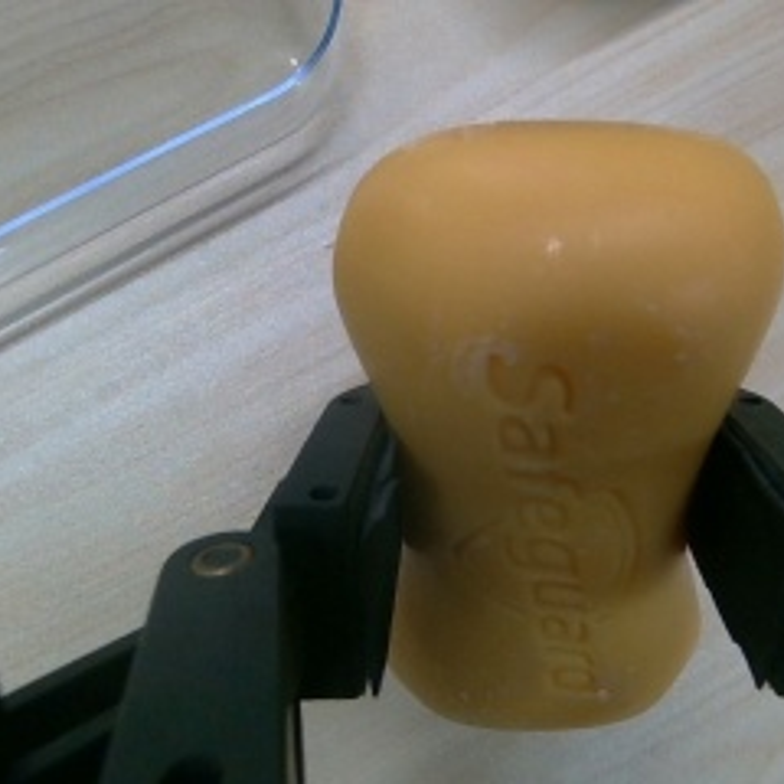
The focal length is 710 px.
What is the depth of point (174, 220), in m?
0.14
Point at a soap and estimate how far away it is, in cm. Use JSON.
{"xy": [560, 249], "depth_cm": 6.9}
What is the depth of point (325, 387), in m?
0.14
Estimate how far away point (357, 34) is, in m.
0.15
